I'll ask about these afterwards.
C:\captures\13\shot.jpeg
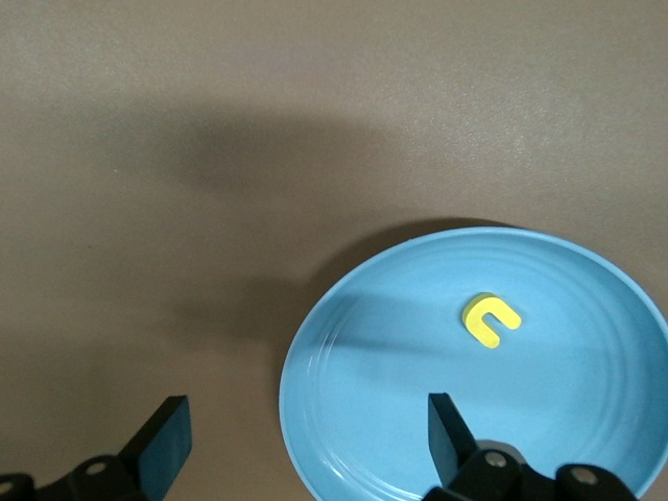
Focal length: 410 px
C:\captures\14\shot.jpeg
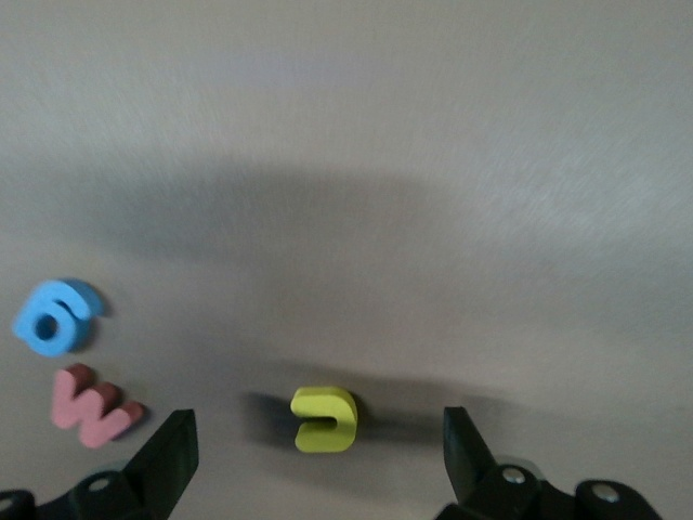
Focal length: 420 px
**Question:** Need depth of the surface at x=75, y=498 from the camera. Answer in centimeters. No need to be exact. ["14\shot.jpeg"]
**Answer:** 10 cm

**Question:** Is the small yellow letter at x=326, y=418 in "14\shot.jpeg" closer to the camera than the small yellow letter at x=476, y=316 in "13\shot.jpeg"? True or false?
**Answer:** true

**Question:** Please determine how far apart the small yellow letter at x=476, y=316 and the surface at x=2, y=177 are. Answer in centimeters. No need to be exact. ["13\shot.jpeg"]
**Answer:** 26 cm

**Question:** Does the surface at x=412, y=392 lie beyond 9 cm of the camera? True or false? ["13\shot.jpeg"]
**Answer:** true

